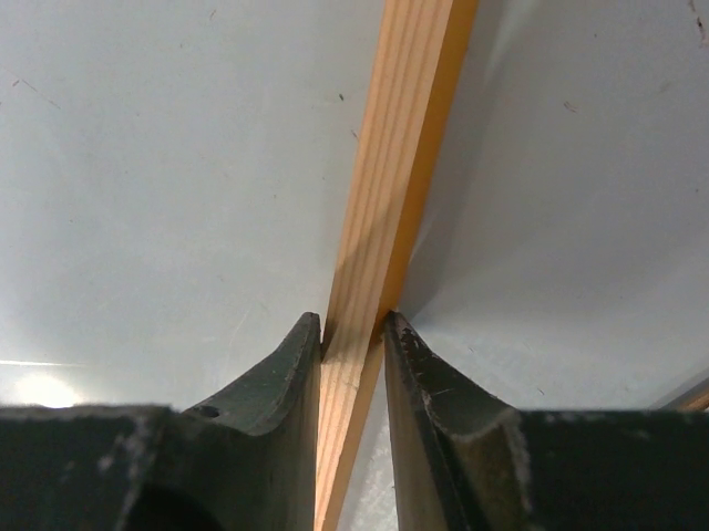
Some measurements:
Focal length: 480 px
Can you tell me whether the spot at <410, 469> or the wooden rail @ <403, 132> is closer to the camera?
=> The spot at <410, 469>
